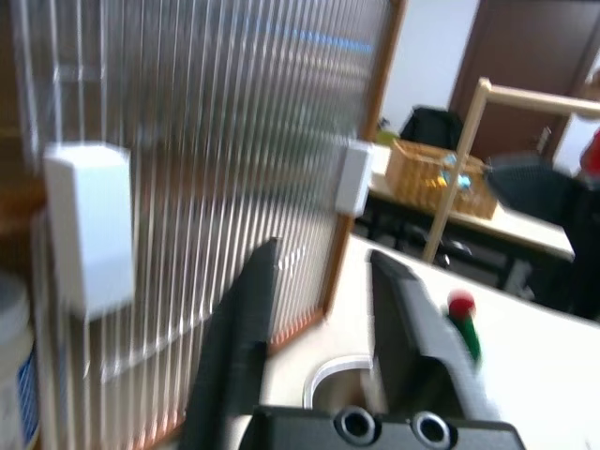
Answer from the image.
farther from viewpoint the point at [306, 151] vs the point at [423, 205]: The point at [423, 205]
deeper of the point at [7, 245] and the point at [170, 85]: The point at [170, 85]
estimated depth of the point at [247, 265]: 8.3cm
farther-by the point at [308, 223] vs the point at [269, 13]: 11.1cm
